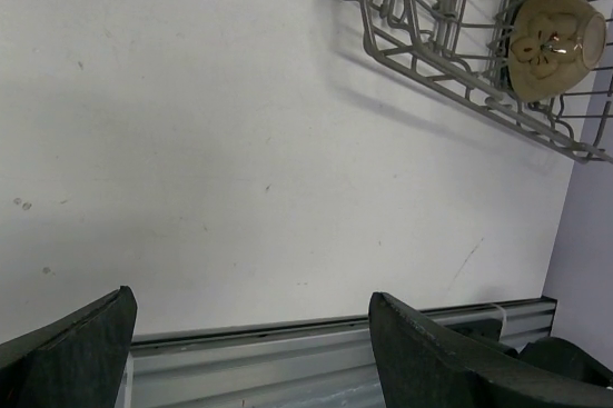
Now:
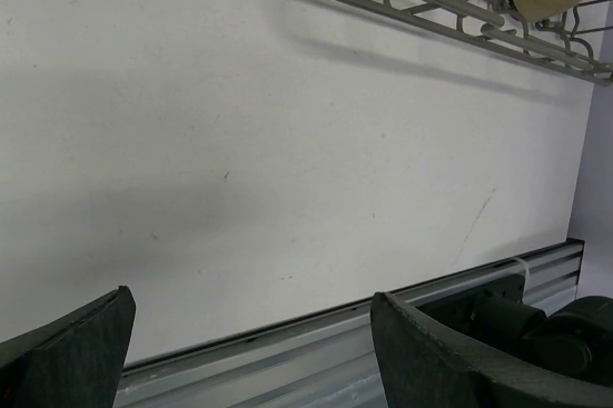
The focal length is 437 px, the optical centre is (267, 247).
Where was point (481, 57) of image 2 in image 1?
[481, 124]
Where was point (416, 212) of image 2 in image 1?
[414, 247]
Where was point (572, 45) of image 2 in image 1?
[557, 125]
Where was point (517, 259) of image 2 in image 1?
[497, 306]
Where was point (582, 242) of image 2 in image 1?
[555, 301]
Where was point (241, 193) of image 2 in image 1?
[276, 205]
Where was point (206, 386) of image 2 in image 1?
[222, 367]
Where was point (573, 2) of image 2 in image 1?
[560, 91]
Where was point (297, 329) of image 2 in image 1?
[303, 332]
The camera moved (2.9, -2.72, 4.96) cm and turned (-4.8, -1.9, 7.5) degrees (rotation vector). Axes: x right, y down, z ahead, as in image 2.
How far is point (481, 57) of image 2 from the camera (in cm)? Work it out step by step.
Same point in image 1: (481, 124)
Lens distortion: small
Without the rotation = (481, 124) rotated by (4.8, 1.9, -7.5) degrees = (485, 52)
Shift in y = 52 - 57 = -5 px, too small to triangulate
Depth ≈ 40.2 cm
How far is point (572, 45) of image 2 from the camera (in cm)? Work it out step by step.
Same point in image 1: (557, 125)
Lens distortion: small
Without the rotation = (557, 125) rotated by (4.8, 1.9, -7.5) degrees = (566, 41)
Shift in x = 566 - 572 = -6 px, too small to triangulate
Depth ≈ 48.6 cm
